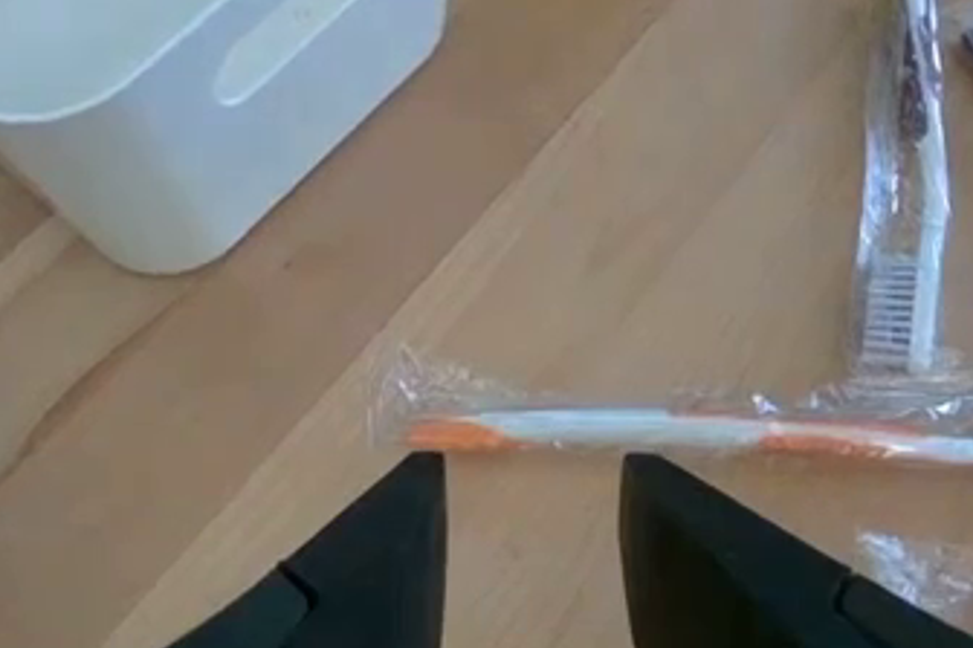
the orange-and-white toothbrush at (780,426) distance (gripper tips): 126 mm.
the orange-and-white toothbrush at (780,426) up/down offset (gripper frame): Down: 39 mm.
